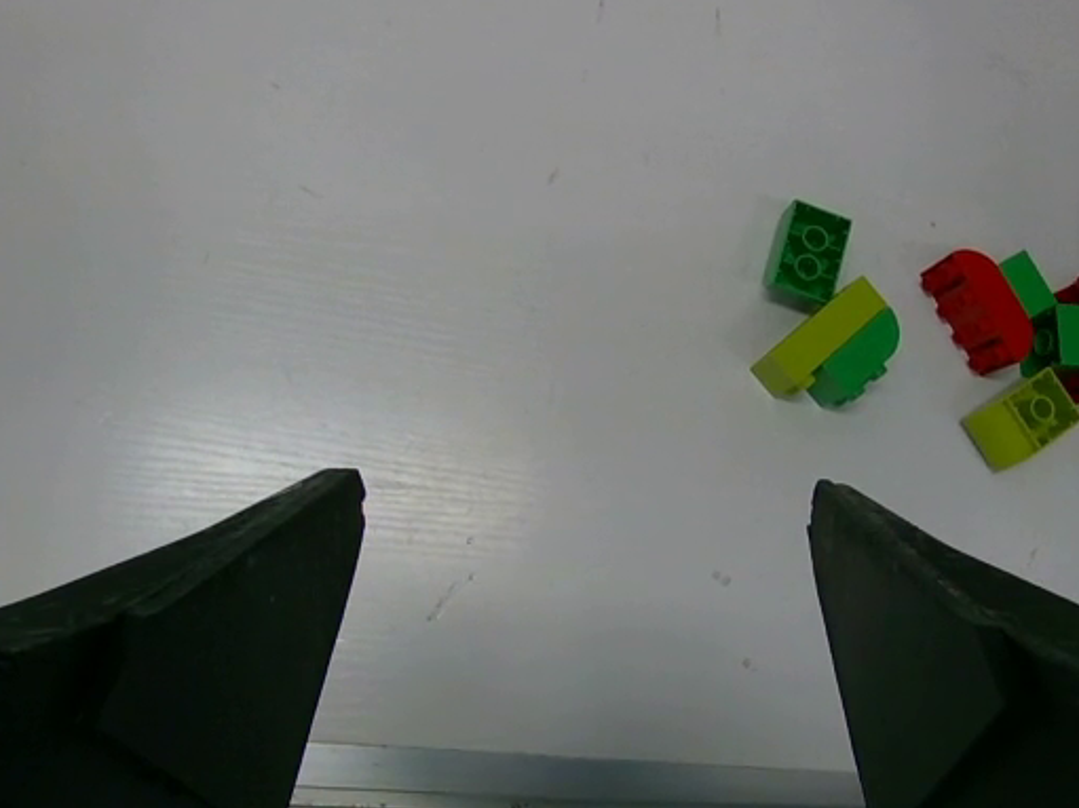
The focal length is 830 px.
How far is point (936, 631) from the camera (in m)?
0.091
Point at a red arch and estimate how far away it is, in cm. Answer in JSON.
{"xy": [972, 309], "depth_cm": 41.1}
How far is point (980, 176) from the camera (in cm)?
45.5
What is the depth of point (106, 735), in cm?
7.7
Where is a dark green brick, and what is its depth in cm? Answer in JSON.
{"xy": [807, 249], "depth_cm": 40.8}
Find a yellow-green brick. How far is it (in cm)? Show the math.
Position in the image: (1020, 416)
Opposite edges: (978, 450), (1065, 392)
Apparent span = √((1065 − 978)² + (450 − 392)²) = 105 px
Physical span ≈ 5.3 cm
Depth = focal length × physical span ÷ apparent span = 830 × 5.3 ÷ 105 = 41.9 cm
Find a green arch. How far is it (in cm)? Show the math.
Position in the image: (864, 366)
Opposite edges: (818, 404), (899, 323)
Apparent span = √((899 − 818)² + (404 − 323)²) = 115 px
Physical span ≈ 5.4 cm
Depth = focal length × physical span ÷ apparent span = 830 × 5.4 ÷ 115 = 39.0 cm
